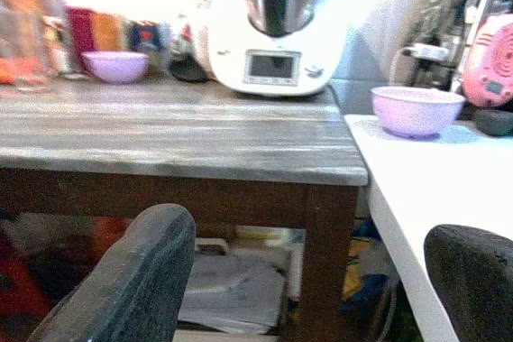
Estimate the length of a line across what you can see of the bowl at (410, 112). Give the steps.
Real span ≈ 12.6 cm
Opposite edges: (373, 109), (457, 116)
Apparent span = sqrt((457 - 373)^2 + (116 - 109)^2) = 84 px
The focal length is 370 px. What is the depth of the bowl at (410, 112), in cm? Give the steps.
Depth = focal length * real span / apparent span = 370 * 12.6 / 84 = 55.5 cm
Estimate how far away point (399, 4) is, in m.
0.95
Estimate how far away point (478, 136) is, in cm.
60.1
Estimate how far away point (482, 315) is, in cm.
7.9
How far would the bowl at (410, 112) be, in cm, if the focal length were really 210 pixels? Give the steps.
Depth = focal length * real span / apparent span = 210 * 12.6 / 84 = 31.5 cm
